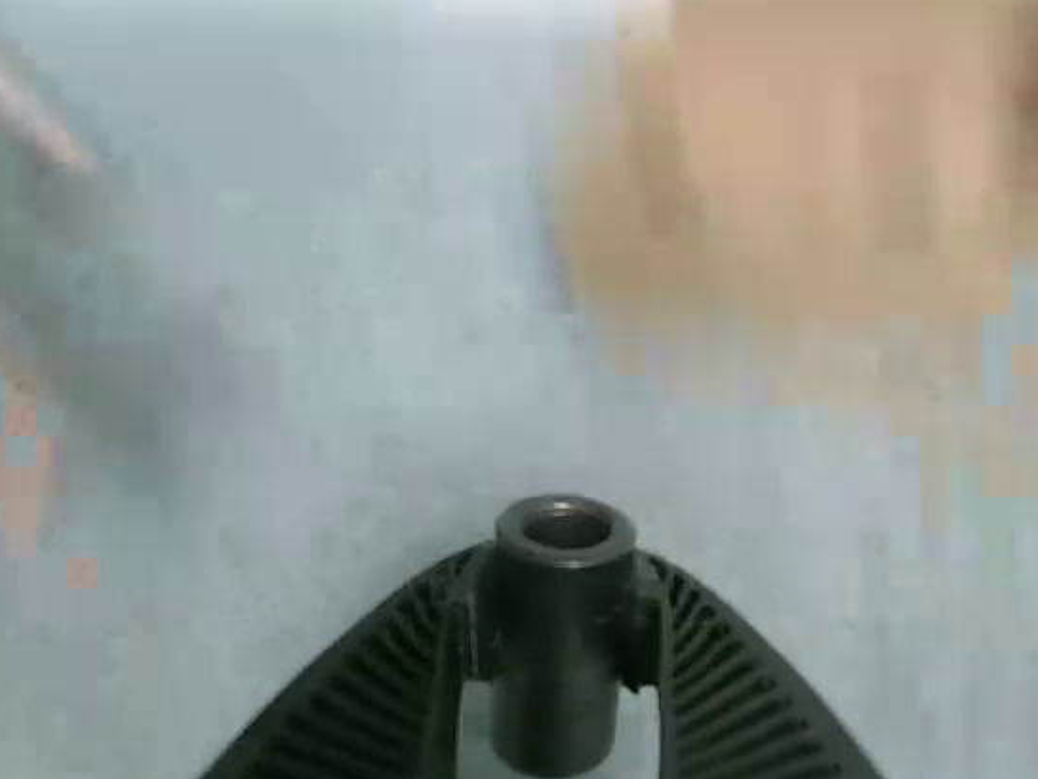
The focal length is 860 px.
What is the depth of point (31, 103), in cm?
45.5
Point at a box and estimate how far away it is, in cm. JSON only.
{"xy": [854, 159], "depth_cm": 31.3}
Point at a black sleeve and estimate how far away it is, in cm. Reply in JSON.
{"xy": [557, 656], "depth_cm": 11.3}
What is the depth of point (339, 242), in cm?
32.9
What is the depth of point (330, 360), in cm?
28.5
